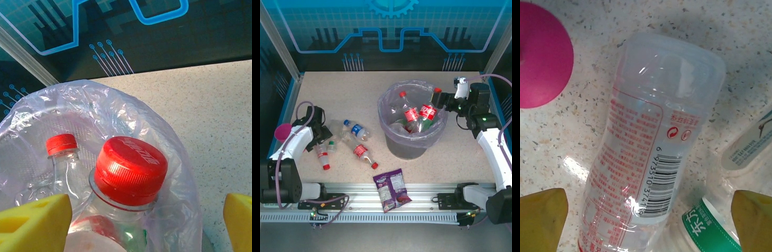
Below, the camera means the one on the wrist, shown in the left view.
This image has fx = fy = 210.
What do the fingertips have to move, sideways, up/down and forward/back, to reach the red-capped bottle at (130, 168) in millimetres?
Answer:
7 to the left; 22 up; 2 back
